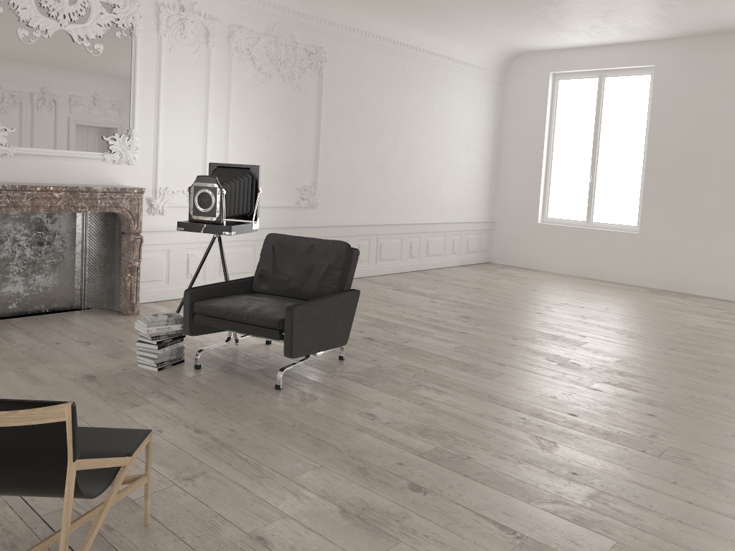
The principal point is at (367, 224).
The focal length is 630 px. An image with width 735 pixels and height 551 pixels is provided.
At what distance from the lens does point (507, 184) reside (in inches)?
457

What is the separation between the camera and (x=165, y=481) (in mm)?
2989

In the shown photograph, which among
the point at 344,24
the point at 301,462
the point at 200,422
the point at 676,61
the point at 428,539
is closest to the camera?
the point at 428,539

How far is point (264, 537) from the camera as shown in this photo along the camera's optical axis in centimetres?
259

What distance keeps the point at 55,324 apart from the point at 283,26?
14.0 feet

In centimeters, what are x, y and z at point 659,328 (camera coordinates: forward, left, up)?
(699, -322, -114)

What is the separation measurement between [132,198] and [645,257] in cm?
773

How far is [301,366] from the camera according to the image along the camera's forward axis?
4861 millimetres

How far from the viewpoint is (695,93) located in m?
9.44

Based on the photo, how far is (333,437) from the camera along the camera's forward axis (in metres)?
3.61

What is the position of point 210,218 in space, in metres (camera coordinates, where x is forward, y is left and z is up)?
(5.22, 1.29, 0.05)

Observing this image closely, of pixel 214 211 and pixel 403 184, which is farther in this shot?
pixel 403 184

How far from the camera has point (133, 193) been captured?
6.04 m

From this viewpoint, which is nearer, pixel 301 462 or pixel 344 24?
pixel 301 462

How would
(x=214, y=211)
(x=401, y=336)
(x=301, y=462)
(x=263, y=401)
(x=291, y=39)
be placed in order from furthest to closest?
(x=291, y=39) → (x=401, y=336) → (x=214, y=211) → (x=263, y=401) → (x=301, y=462)

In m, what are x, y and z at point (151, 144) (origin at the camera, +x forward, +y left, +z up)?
(6.63, 2.25, 0.84)

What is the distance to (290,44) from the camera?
25.7 ft

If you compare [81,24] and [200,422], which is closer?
[200,422]

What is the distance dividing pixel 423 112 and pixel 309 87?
242 cm

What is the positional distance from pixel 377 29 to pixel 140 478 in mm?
7478

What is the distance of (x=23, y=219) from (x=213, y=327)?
7.86 feet

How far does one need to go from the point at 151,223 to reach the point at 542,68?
24.4 feet

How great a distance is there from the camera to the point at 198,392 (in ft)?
13.8
